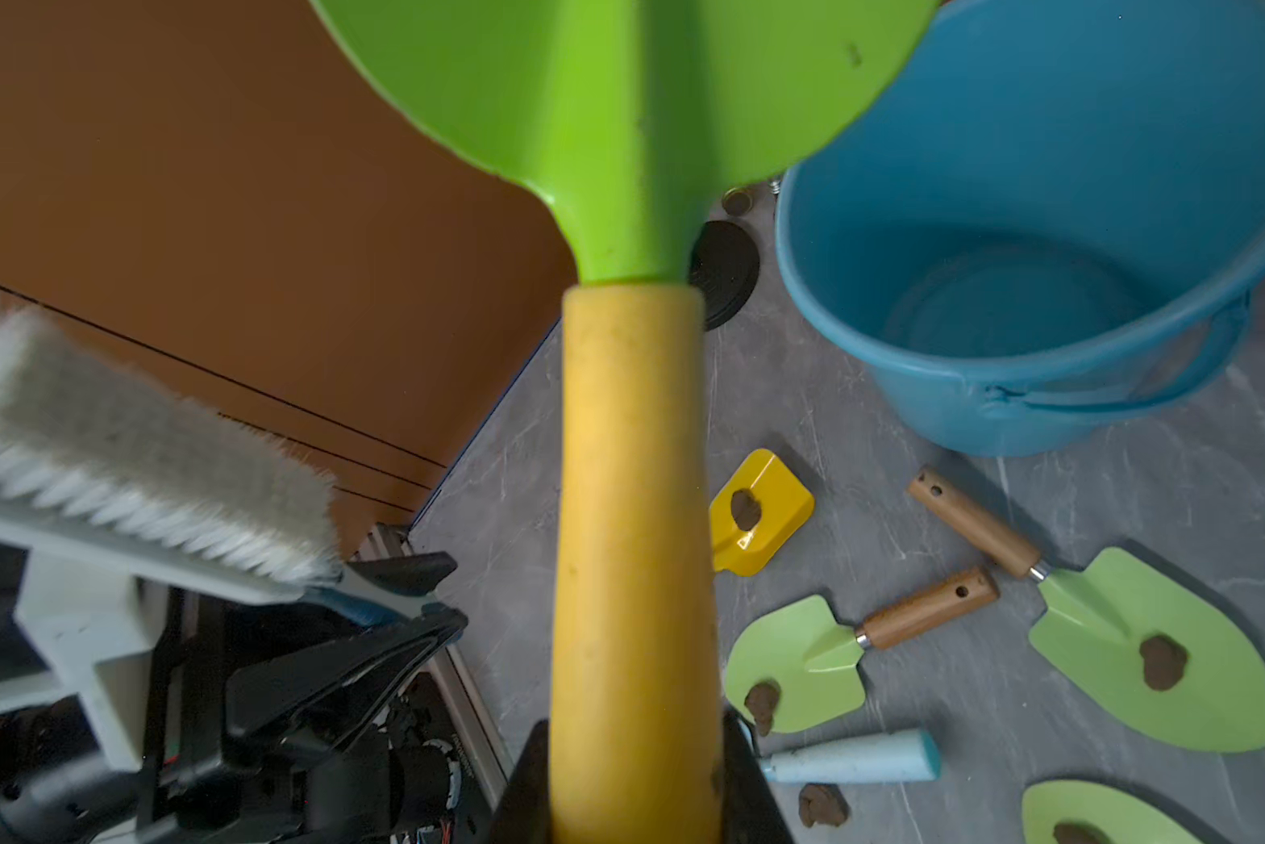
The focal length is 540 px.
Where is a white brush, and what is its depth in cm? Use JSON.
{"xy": [42, 450], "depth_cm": 10.3}
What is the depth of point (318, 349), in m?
0.559
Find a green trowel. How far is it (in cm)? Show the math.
Location: (1144, 645)
Edge pixels: (1056, 667), (1129, 554)
Size in pixels = sqrt((1129 - 1056)**2 + (667 - 554)**2) = 135 px
Physical size ~ 7.2 cm
Distance from the camera = focal length * physical size / size in pixels = 540 * 7.2 / 135 = 28.8 cm
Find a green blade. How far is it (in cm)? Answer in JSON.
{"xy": [628, 87], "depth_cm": 7.1}
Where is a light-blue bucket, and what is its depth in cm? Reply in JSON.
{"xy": [1047, 219], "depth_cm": 36.5}
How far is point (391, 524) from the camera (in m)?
0.722
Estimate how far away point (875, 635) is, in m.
0.349
